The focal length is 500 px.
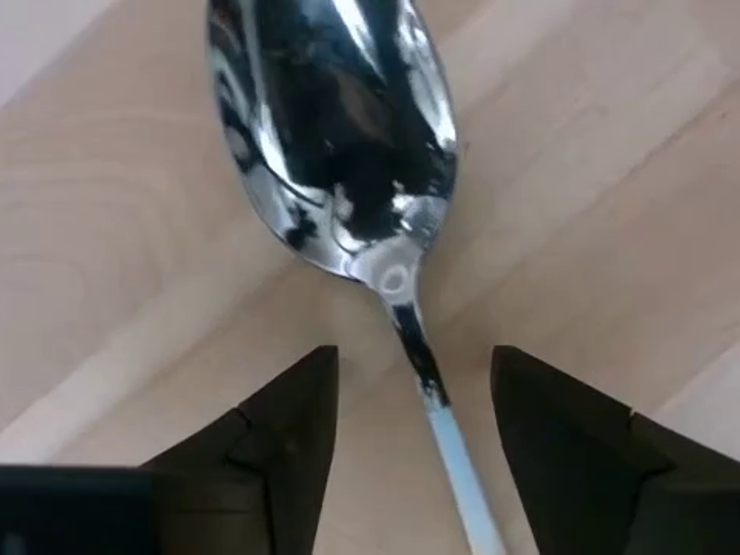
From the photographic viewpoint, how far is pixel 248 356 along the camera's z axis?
11.1cm

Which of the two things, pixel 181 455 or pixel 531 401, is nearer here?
pixel 181 455

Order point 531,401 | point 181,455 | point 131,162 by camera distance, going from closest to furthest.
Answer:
point 181,455
point 531,401
point 131,162

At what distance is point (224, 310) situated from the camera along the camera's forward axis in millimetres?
109

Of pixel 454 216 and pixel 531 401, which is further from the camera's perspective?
pixel 454 216

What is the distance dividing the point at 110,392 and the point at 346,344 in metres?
0.054

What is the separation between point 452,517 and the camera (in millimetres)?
121

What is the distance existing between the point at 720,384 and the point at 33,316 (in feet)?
0.524

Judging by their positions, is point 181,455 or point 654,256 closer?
point 181,455

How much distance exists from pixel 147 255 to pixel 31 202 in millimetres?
26

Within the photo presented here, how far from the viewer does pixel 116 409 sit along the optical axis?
11.0cm

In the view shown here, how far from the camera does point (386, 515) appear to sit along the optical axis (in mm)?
120

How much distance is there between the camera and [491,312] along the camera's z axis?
0.114 meters

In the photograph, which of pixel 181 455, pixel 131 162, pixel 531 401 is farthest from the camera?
pixel 131 162

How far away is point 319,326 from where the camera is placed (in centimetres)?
11.1

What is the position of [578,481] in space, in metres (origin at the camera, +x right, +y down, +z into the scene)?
(0.028, 0.027, 0.067)

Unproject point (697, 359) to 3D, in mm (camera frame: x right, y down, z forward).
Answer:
(78, 20, 120)

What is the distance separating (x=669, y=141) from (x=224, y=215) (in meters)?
0.099

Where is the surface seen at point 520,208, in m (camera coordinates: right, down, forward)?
(0.033, -0.015, 0.111)

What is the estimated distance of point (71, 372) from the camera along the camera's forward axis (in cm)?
10.8

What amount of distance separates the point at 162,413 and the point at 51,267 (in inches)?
1.58

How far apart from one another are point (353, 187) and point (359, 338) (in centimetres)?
3.7

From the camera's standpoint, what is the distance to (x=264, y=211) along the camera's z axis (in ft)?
0.299
